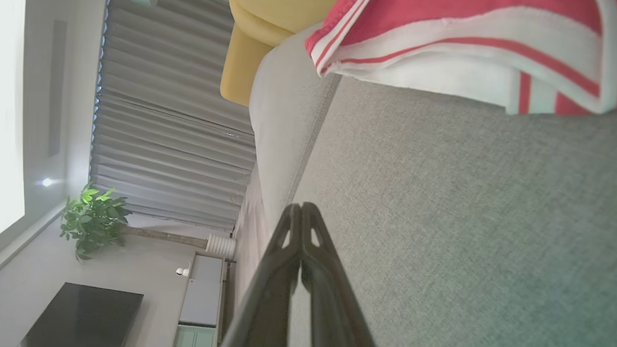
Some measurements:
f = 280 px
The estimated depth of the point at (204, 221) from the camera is 4.0 m.
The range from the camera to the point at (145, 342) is 2.2 m.
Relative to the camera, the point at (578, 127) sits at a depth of 0.1 m.
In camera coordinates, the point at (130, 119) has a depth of 3.3 m.
